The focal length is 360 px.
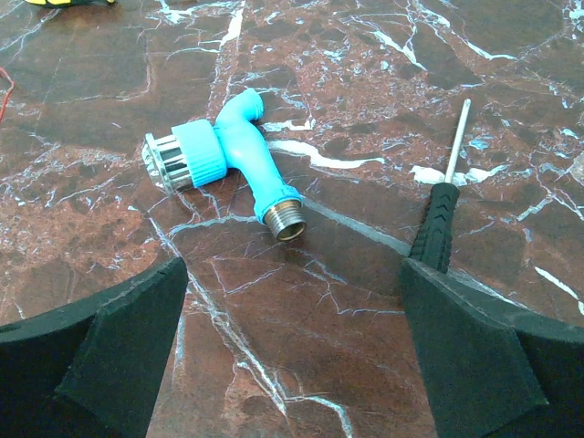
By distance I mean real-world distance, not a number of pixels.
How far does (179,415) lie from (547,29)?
0.348 metres

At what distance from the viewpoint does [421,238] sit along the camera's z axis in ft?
0.629

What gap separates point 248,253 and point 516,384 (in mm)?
155

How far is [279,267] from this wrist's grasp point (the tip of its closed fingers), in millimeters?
54

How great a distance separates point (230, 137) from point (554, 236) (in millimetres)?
190

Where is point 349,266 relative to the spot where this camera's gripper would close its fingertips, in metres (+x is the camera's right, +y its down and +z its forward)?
(0.036, 0.007, 0.050)

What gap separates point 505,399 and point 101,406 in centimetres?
9.2

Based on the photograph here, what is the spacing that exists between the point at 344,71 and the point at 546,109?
13.6 centimetres

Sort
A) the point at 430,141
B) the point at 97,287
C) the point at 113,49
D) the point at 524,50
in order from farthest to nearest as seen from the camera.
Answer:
the point at 113,49, the point at 524,50, the point at 430,141, the point at 97,287

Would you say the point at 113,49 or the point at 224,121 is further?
the point at 113,49

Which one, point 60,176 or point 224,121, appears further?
point 60,176

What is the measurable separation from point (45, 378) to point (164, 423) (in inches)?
5.11

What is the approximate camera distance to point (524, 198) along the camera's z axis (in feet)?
0.678

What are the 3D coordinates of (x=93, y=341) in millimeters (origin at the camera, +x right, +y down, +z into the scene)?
(-47, 28, 82)

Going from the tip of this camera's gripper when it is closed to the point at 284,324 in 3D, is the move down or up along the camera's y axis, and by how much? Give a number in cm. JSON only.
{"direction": "down", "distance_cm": 3.6}

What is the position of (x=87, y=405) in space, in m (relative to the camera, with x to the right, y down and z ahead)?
(-0.047, 0.041, 0.080)

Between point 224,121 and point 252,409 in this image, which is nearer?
point 252,409

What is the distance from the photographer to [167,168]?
0.645ft

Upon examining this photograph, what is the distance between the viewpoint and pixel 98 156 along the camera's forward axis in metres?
0.247

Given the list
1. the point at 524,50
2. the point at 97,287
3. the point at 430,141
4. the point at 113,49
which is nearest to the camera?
the point at 97,287

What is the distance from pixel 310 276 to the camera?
19.9 cm

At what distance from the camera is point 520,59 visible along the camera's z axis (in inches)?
9.84

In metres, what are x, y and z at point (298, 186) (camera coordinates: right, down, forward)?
(0.003, -0.022, 0.223)

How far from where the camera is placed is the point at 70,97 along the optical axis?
273mm

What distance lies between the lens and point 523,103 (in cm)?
23.4

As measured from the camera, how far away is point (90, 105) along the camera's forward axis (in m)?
0.268

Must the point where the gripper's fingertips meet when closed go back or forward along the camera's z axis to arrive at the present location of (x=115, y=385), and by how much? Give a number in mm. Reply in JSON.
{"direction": "back", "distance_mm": 57}
